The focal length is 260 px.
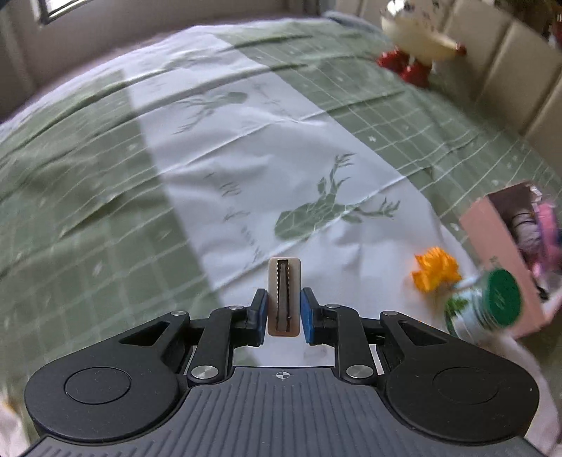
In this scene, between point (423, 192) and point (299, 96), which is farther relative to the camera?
point (299, 96)

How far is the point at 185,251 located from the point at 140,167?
0.167 meters

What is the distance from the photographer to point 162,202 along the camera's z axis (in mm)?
311

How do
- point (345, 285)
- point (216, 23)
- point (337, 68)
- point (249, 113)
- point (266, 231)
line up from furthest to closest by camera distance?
point (216, 23), point (337, 68), point (249, 113), point (266, 231), point (345, 285)

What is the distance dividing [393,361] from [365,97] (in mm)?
519

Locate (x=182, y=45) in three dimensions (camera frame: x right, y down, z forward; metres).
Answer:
(-0.304, -0.561, 0.602)

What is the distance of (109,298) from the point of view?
0.792ft

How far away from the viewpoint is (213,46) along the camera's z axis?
58.0cm

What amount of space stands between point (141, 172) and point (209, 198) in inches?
4.80

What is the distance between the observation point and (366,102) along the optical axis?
0.455 meters

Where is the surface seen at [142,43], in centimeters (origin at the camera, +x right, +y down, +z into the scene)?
(-76.1, -101.9, 99.0)

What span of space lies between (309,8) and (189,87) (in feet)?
4.954

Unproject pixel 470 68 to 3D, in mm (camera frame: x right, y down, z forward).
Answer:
(550, -483, 508)

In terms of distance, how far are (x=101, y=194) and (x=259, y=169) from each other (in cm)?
23.4

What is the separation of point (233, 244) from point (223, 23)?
150.4 centimetres

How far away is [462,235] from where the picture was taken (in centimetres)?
31.1

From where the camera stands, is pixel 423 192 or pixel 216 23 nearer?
pixel 423 192

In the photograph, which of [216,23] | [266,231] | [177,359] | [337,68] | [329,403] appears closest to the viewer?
[329,403]

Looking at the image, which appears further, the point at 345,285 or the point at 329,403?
the point at 345,285

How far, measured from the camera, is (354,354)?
0.068 meters

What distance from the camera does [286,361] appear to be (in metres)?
0.229

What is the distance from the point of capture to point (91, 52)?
97.2 centimetres

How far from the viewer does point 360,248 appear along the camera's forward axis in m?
0.294
